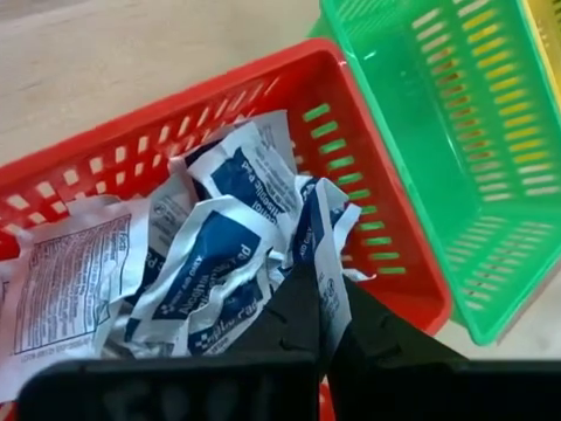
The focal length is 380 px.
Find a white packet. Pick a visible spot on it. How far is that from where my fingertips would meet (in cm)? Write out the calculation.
Where the fingertips would meet: at (321, 280), depth ≈ 11.0 cm
White packet: at (227, 237), depth ≈ 10.9 cm
Forward = object depth - fingertip depth = 10.9 - 11.0 = -0.1 cm
Right of the fingertips ≈ -2.7 cm
Down from the fingertips ≈ -1.2 cm
Straight-line distance = √(forward² + right² + down²) = √((-0.1)² + (-2.7)² + (-1.2)²) = 3.0 cm
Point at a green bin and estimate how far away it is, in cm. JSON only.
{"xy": [442, 54], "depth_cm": 21.0}
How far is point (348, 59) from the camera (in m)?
0.13
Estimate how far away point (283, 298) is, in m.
0.08
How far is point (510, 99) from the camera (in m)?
0.20
